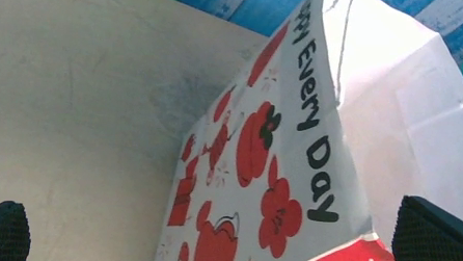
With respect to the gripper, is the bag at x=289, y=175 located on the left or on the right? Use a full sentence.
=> The side of the gripper that the bag at x=289, y=175 is on is the right.
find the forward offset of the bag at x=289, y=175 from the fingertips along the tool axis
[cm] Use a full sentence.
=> Ignoring sideways offset, the bag at x=289, y=175 is ahead of the fingertips along the gripper's pointing direction by 10.0 centimeters.
